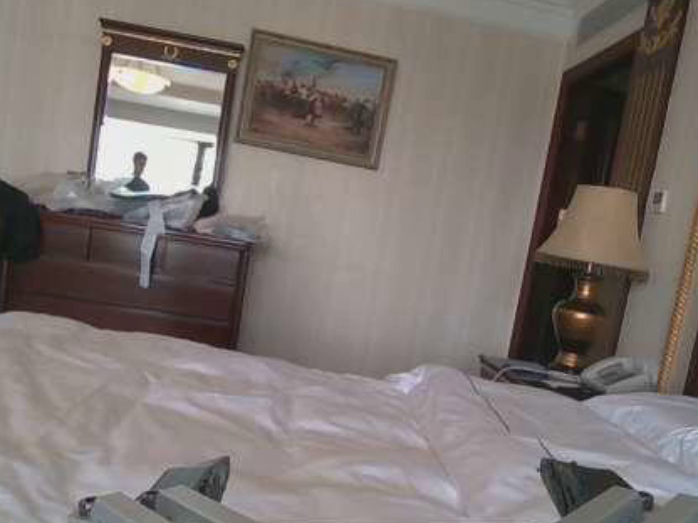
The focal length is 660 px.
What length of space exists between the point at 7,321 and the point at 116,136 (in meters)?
2.158

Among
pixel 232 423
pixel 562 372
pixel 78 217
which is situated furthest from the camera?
pixel 78 217

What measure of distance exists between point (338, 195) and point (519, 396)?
2.348m

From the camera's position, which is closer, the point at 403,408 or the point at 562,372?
the point at 403,408

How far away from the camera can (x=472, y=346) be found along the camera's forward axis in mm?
3915

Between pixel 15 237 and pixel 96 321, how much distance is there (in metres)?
0.529

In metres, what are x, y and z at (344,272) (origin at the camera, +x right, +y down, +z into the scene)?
(-0.023, 0.067, 3.822)

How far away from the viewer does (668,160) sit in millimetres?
2615

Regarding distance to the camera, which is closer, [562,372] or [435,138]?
[562,372]

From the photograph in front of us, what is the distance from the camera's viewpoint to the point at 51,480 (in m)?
0.795

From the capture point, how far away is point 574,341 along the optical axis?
256.0cm

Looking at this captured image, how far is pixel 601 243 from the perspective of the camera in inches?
95.93

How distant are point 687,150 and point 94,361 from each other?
2.212m

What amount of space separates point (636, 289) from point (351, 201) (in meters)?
1.692

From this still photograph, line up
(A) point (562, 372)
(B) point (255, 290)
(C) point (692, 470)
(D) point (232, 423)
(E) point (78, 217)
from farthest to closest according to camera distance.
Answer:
(B) point (255, 290), (E) point (78, 217), (A) point (562, 372), (C) point (692, 470), (D) point (232, 423)

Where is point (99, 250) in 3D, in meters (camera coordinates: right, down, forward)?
(-1.204, -0.050, 3.197)

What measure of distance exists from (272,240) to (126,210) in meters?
0.841

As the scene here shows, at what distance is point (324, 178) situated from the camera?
3788 mm

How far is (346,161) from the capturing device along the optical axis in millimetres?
3786

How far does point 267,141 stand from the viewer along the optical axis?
3735 millimetres

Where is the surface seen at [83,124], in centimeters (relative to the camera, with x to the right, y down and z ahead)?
(-144.3, -73.9, 364.2)

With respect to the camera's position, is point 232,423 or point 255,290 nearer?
point 232,423

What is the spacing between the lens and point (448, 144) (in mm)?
3848
